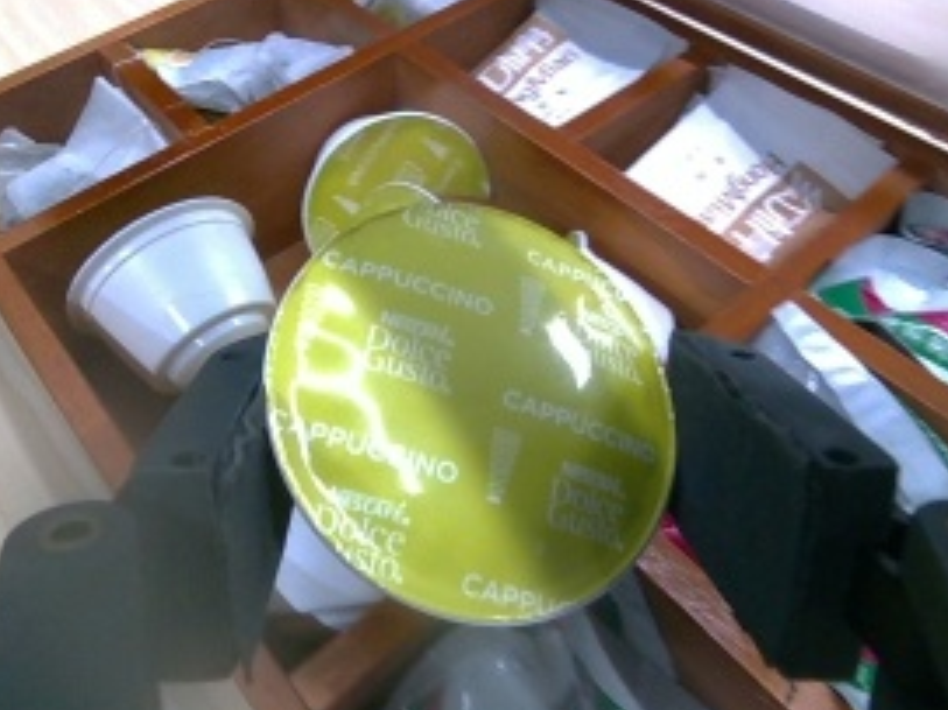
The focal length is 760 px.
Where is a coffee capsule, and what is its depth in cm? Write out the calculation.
Location: (470, 403)
Endpoints: (292, 287), (653, 527)
Span in pixels = sqrt((653 - 292)^2 + (527 - 287)^2) = 433 px
Physical span: about 4.8 cm
Depth = focal length * physical span / span in pixels = 760 * 4.8 / 433 = 8.4 cm
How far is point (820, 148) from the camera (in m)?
0.192
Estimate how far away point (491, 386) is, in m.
0.083
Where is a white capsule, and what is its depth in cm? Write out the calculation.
Location: (166, 288)
Endpoints: (105, 340), (249, 240)
Span in pixels = sqrt((249 - 105)^2 + (340 - 240)^2) = 175 px
Physical span: about 4.2 cm
Depth = focal length * physical span / span in pixels = 760 * 4.2 / 175 = 18.2 cm
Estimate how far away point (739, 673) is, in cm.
11.7
